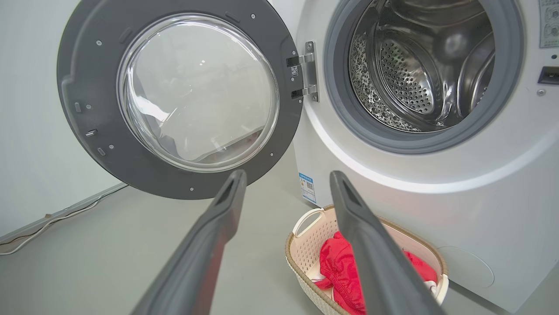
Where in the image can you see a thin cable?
(40, 231)

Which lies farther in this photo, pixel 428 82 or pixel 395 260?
pixel 428 82

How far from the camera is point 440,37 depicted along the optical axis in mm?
542

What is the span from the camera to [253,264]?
0.619 m

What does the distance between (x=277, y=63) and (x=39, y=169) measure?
106.8 cm

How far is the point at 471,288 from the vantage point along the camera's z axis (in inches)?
16.86

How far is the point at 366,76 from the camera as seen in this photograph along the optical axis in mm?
721

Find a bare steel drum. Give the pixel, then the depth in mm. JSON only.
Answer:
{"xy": [415, 66], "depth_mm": 620}

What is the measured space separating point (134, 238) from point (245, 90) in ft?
2.398

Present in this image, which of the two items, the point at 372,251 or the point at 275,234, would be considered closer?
the point at 372,251

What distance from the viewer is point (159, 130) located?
38.3 centimetres

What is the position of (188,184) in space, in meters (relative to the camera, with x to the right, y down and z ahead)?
(-0.190, 0.026, 0.458)

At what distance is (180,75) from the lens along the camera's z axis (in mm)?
358

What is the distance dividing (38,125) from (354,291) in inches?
47.86

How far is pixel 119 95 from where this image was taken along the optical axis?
13.84 inches

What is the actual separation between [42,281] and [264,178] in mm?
871

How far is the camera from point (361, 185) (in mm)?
524

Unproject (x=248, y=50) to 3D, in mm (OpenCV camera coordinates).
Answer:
(-49, -209, 369)

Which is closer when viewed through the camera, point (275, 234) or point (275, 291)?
point (275, 291)
